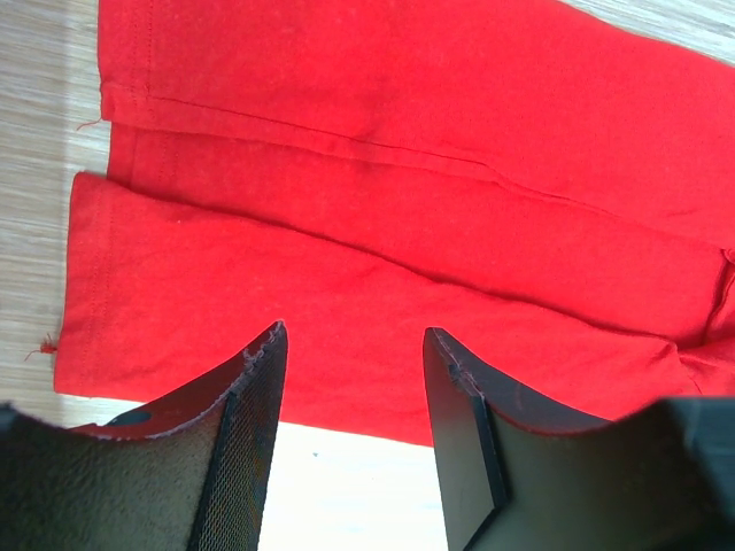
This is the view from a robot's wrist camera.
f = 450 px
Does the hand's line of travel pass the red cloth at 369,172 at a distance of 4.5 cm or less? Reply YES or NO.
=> YES
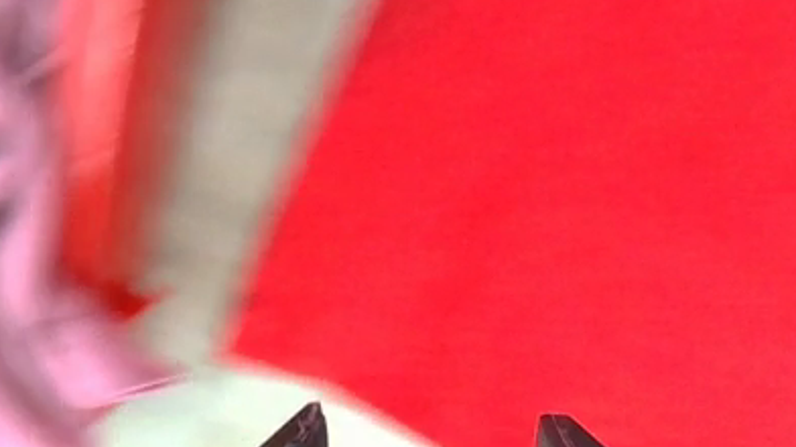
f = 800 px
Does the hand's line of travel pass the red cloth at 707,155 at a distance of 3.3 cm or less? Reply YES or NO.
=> NO
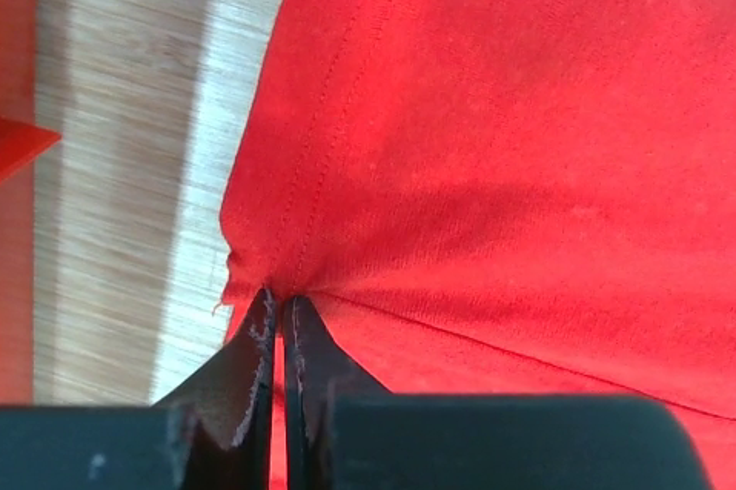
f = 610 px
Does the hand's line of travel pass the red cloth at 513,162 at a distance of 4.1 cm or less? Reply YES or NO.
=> NO
